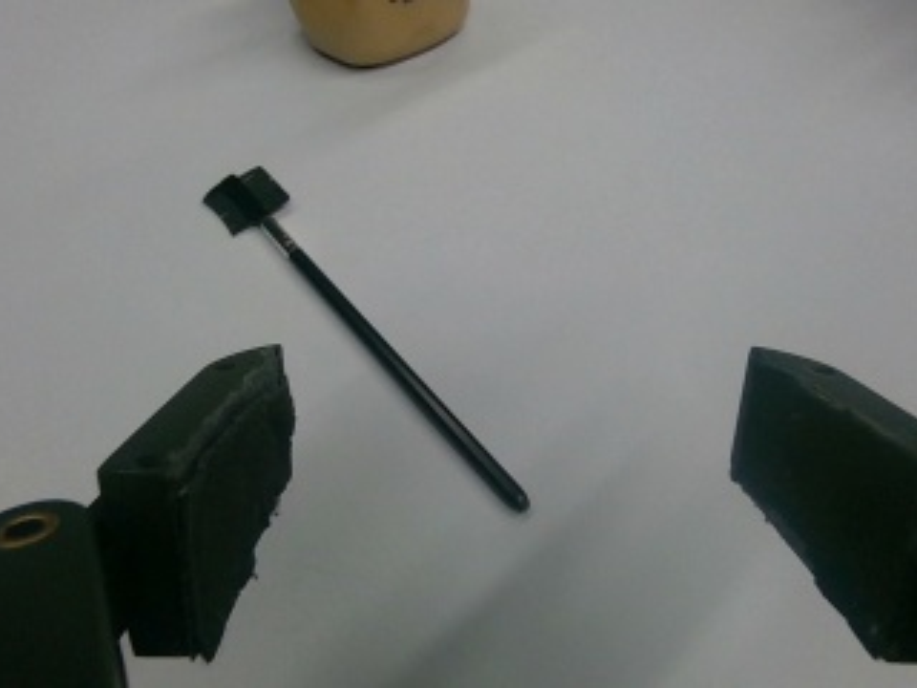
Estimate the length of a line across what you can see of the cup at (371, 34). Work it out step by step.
True span ≈ 6.9 cm
Edges: (305, 34), (454, 34)
Apparent span = 454 - 305 = 149 px
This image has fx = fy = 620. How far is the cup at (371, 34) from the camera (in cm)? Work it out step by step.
Distance from the camera = focal length × true span / apparent span = 620 × 6.9 / 149 = 28.7 cm
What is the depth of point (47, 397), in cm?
18.2
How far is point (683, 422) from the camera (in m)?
0.187
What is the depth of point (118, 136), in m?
0.252
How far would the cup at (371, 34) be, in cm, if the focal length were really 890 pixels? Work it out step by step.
Distance from the camera = focal length × true span / apparent span = 890 × 6.9 / 149 = 41.2 cm
